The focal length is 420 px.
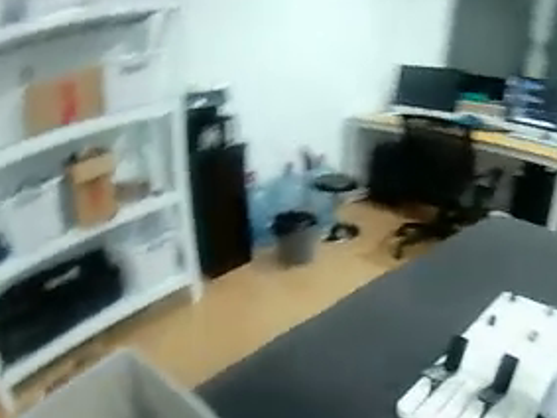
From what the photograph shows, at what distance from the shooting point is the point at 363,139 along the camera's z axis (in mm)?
3199

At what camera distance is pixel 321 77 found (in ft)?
9.26

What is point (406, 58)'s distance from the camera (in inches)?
126.98

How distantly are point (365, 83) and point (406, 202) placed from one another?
1.04 meters

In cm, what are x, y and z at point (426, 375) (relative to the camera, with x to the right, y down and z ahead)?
(14.3, 16.4, 36.6)

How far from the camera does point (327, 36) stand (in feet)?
9.00

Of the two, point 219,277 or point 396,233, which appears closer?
point 219,277

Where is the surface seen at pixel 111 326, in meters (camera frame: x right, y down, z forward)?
(-0.915, 0.523, 2.010)

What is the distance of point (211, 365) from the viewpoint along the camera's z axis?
1620mm

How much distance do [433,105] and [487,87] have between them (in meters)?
0.60

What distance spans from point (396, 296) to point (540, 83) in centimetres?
240.6

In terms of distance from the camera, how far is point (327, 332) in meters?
0.50

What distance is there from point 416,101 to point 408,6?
892 millimetres

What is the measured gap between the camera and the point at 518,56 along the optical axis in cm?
277.9

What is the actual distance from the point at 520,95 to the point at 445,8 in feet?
4.38

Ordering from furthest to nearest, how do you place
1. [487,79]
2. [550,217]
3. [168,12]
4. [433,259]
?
[487,79], [550,217], [168,12], [433,259]

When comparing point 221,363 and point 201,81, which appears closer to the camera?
point 221,363

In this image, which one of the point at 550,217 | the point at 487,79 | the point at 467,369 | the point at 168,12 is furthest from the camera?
the point at 487,79

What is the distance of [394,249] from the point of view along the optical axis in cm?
247.8

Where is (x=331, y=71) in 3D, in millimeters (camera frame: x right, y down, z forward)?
(307, -981, 2861)

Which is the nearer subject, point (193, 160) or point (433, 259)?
point (433, 259)

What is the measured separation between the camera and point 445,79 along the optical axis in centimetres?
277.6

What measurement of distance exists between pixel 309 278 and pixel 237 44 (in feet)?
4.80
